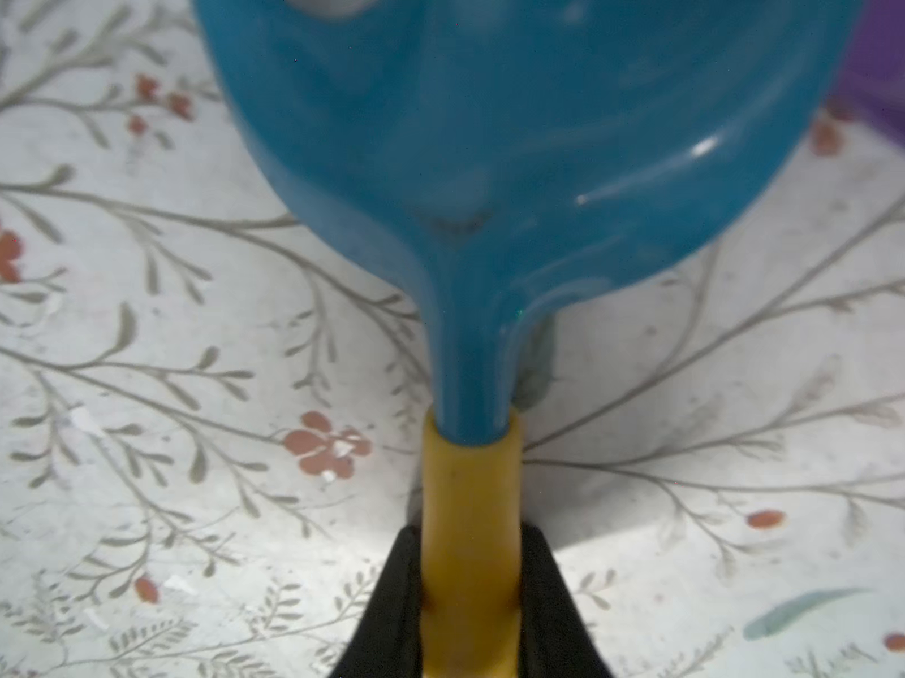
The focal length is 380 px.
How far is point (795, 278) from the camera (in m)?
0.070
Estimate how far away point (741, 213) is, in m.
0.066
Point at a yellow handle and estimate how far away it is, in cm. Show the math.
Location: (471, 533)
Edges: (421, 545), (520, 545)
Size in pixels = 520 − 421 = 99 px
Actual size ≈ 2.0 cm
Depth = focal length × actual size / size in pixels = 380 × 2.0 / 99 = 7.7 cm
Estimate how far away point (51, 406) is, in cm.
9.3
